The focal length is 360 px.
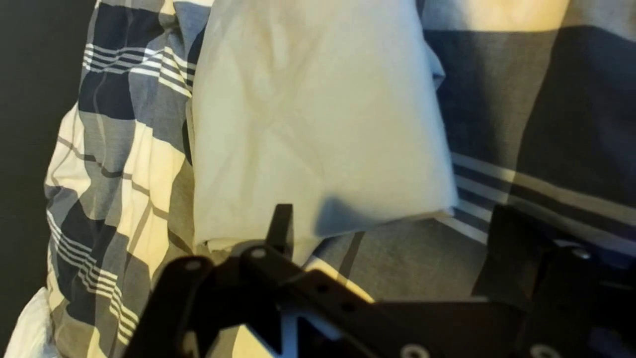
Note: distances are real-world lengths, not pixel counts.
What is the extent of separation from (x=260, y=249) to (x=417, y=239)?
0.115 meters

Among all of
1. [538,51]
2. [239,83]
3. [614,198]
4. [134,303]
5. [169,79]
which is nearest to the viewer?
[614,198]

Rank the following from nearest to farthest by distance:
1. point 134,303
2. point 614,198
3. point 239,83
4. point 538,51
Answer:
point 614,198
point 538,51
point 239,83
point 134,303

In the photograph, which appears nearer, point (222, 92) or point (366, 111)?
point (366, 111)

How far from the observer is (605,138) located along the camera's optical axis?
5.54 inches

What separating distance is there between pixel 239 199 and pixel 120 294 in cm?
37.1

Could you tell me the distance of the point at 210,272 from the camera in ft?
0.347

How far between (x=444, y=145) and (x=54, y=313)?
2.384ft

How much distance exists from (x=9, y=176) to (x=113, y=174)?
4.774ft

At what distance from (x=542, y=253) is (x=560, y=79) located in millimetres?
77

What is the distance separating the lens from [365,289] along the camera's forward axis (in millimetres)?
224

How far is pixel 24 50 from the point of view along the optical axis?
142.8 centimetres

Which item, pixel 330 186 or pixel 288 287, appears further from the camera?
pixel 330 186

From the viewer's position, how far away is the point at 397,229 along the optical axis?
21.3 cm

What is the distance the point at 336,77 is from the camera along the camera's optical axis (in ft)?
0.546

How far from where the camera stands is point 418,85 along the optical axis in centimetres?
15.1

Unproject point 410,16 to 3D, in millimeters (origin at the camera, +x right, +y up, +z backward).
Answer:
(38, 70, -155)

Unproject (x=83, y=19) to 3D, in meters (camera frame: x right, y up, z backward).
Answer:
(-0.982, 0.667, -1.511)

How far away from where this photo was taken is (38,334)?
0.632 metres

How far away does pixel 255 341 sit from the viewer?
28.5cm

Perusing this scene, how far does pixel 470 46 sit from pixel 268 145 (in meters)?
0.115

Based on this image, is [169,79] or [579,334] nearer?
[579,334]

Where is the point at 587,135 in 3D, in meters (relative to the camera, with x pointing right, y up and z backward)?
(0.106, 0.018, -0.145)
